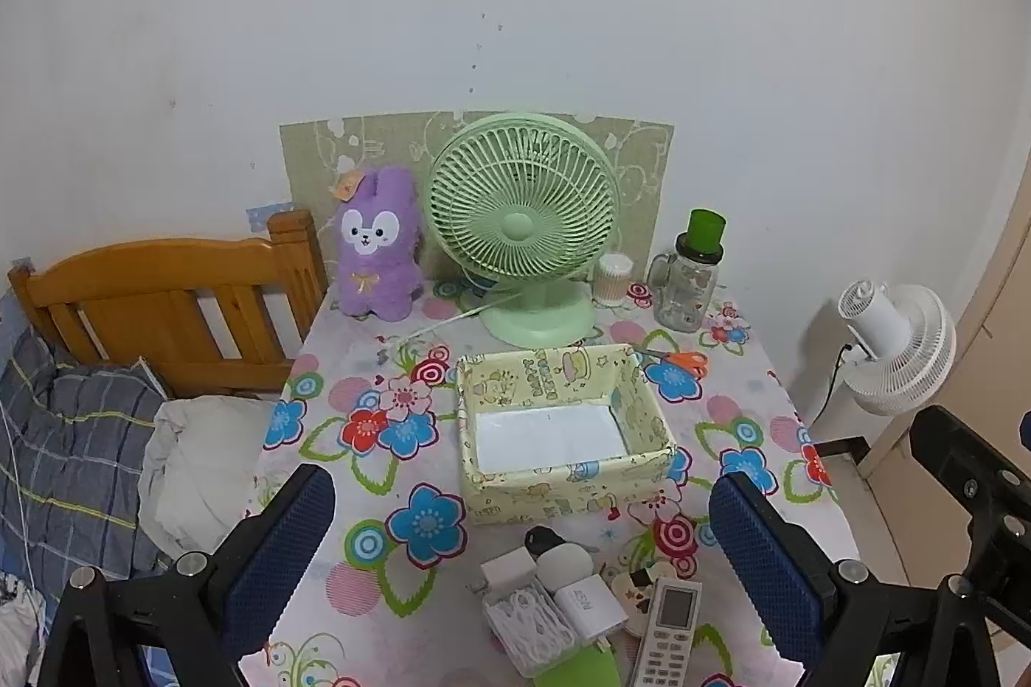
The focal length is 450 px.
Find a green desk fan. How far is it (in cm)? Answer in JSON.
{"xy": [525, 214], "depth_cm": 45.8}
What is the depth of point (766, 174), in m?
0.66
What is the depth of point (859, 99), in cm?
54.2
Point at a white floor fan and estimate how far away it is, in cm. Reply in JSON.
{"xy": [894, 343], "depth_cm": 65.7}
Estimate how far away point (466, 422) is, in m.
0.42
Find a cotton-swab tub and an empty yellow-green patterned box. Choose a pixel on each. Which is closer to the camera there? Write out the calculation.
Cotton-swab tub: at (615, 281), depth: about 69.1 cm
Empty yellow-green patterned box: at (562, 432), depth: about 51.7 cm
Depths: 51.7 < 69.1
Answer: empty yellow-green patterned box
